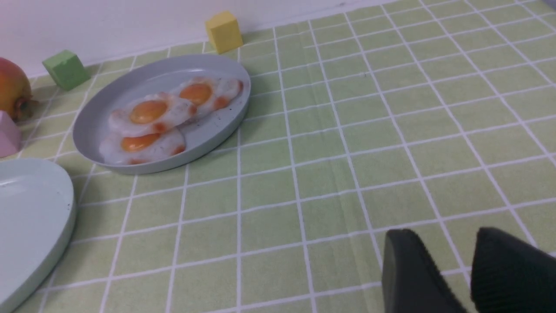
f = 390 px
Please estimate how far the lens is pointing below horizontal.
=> 42°
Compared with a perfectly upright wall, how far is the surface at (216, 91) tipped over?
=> 84°
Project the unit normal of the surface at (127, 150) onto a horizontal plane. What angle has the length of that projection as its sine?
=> 3°
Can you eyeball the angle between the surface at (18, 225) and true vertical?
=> 88°
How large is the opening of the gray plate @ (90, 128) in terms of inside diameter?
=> 177 mm
